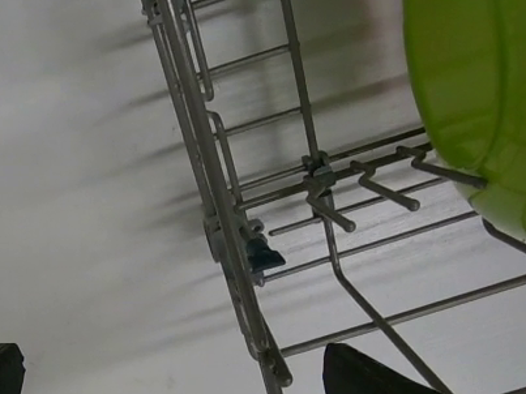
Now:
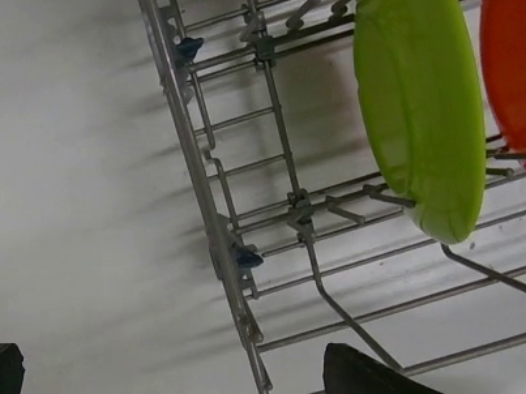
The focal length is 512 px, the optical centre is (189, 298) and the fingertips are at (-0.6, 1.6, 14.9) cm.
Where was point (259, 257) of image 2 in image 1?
[277, 254]
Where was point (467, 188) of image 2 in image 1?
out of view
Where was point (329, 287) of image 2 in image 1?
[350, 273]
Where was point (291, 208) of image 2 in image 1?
[307, 176]
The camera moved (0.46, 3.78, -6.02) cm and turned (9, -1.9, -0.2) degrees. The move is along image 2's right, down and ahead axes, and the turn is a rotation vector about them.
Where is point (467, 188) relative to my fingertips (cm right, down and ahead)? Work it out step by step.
Match in image 1: out of view, so can't triangulate
Depth ~ 20.4 cm
Right of the camera = (x - centre x) * depth / focal length = (467 - 189) * 20.4 / 512 = 11.1 cm
Down from the camera = (y - centre y) * depth / focal length = (188 - 298) * 20.4 / 512 = -4.4 cm
Offset = (right, down, depth) - fingertips = (11.1, -4.4, 20.4) - (-0.6, 1.6, 14.9) = (11.7, -6.0, 5.5) cm
If I closed now, would that point be between the fingertips? no
